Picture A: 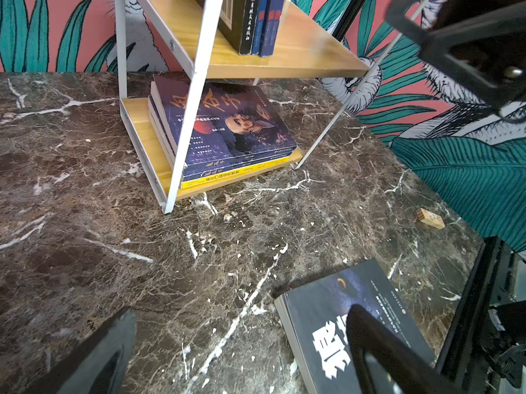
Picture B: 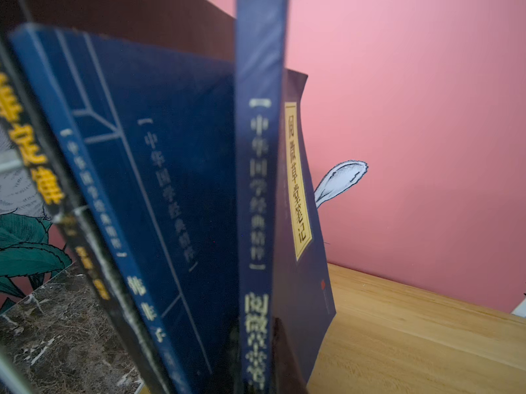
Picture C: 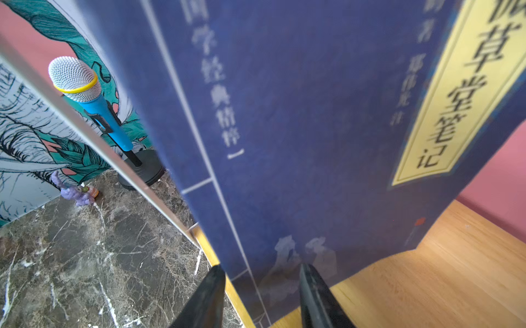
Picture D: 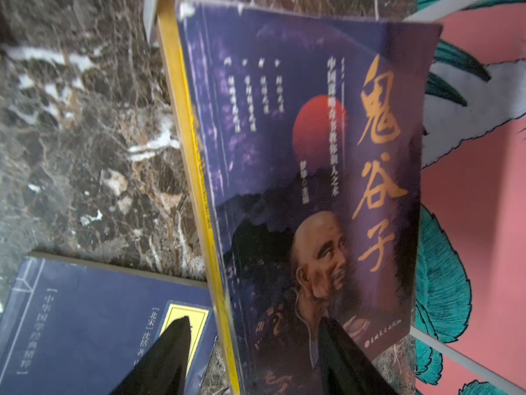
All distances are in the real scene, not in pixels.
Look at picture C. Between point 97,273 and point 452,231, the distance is 521 millimetres.
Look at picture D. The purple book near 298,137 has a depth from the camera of 116 millimetres.
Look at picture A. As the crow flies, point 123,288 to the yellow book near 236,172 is 208 millimetres.
